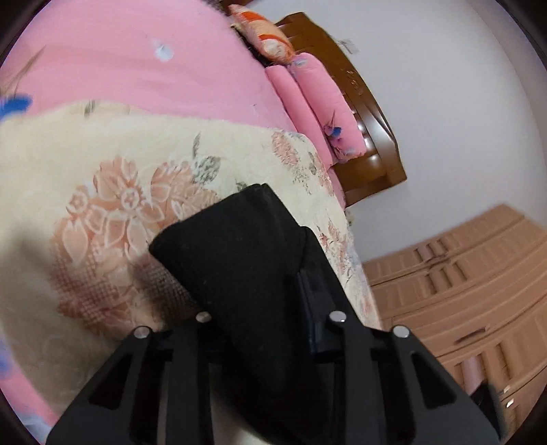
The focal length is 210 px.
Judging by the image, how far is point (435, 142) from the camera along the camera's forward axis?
1.278 m

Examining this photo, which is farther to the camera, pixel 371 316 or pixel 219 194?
pixel 371 316

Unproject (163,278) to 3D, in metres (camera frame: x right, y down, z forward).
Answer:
(-0.050, 0.024, 0.084)

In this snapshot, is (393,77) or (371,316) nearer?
(371,316)

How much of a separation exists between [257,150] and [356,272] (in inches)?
14.73

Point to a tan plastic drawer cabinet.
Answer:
[462, 291]

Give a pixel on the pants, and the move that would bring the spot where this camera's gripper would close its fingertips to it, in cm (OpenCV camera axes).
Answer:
(239, 274), offset (-1.5, -1.2, -3.6)

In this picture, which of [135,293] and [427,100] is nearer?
[135,293]

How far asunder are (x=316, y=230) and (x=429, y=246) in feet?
5.580

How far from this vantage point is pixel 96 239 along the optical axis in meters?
0.062

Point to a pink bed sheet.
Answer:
[120,68]

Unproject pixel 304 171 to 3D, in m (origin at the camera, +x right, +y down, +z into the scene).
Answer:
(0.057, -0.096, 0.365)

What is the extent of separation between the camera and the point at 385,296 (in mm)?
1281

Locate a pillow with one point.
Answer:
(263, 38)

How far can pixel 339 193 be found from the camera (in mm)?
1315

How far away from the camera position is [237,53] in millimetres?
679

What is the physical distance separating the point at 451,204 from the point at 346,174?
1.064 m

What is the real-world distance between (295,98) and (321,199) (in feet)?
2.618

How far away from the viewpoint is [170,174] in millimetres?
107

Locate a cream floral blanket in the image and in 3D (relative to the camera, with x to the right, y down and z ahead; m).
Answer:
(113, 212), at (-0.068, -0.005, 0.072)

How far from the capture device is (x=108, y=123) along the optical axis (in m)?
0.075

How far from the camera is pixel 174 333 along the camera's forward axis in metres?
0.066

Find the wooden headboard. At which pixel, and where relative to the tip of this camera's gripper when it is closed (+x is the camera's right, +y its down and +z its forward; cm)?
(373,137), offset (76.6, -70.7, 125.7)
